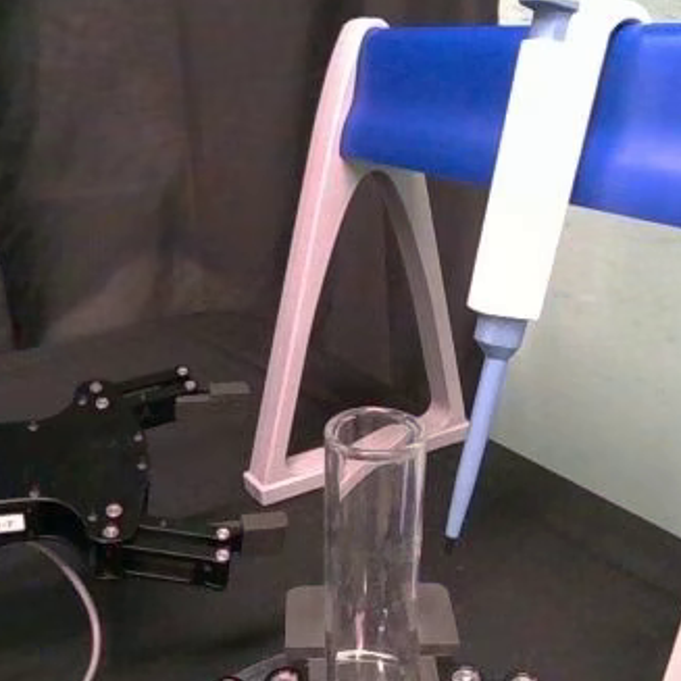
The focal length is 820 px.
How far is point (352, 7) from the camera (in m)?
0.766
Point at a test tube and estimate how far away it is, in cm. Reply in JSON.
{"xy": [377, 598], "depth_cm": 13.7}
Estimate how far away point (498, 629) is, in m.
0.404
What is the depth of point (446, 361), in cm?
55.2
